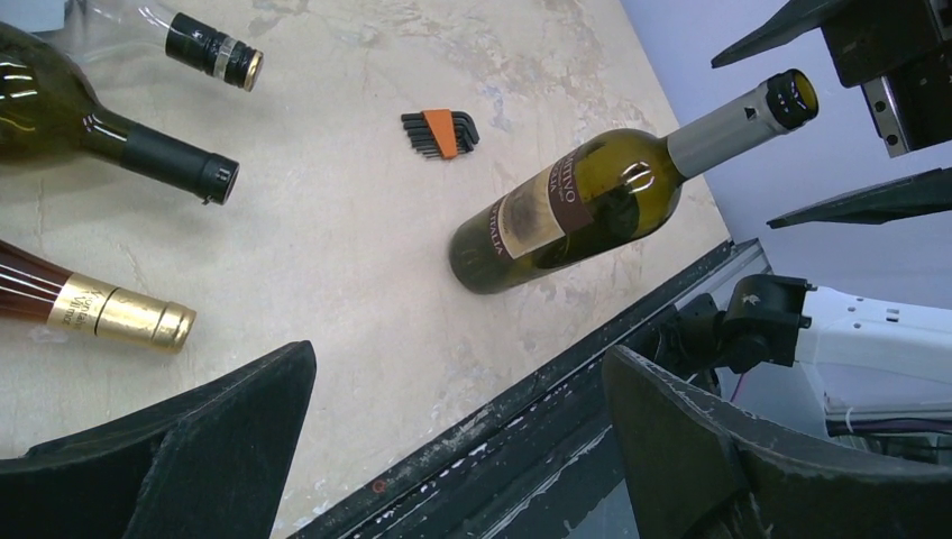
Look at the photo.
Moving the wine bottle at (600,199) over to the gold-capped bottle at (51,297) requires a horizontal shift in the frame to the left.
Looking at the image, the wine bottle at (600,199) is positioned relative to the gold-capped bottle at (51,297) in this vertical direction: up.
